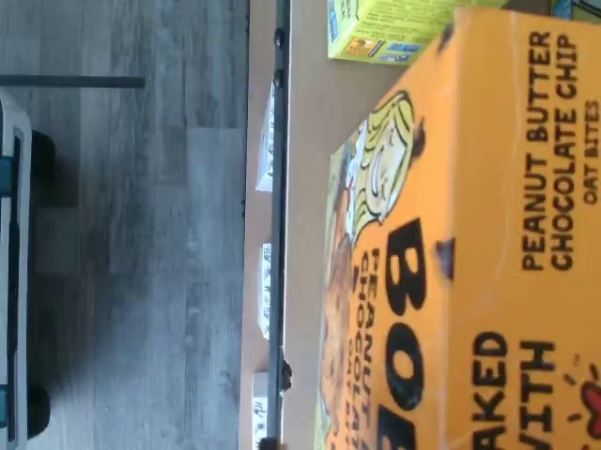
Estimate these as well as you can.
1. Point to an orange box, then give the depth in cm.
469,280, 10.8 centimetres
